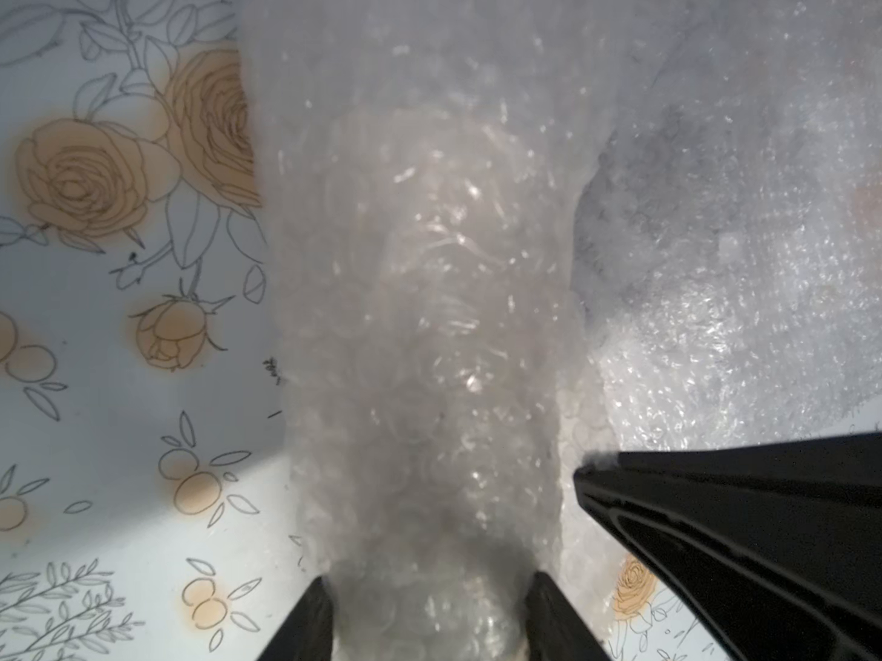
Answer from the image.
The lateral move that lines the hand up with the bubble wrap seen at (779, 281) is nineteen centimetres right.
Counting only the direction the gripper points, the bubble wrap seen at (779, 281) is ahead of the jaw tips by fifteen centimetres.
